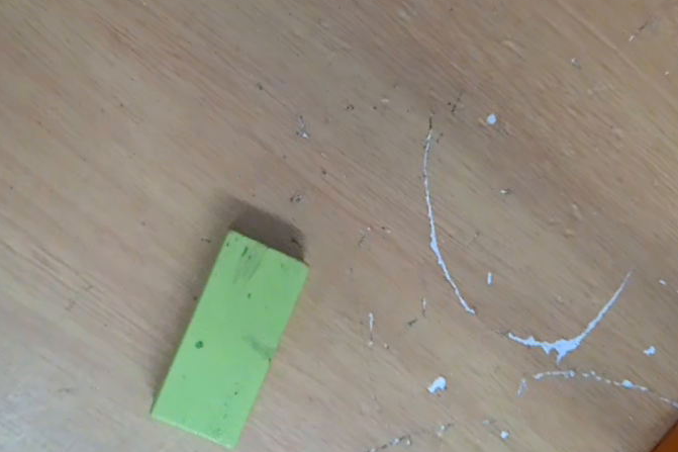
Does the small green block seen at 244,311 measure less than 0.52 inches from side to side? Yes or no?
no
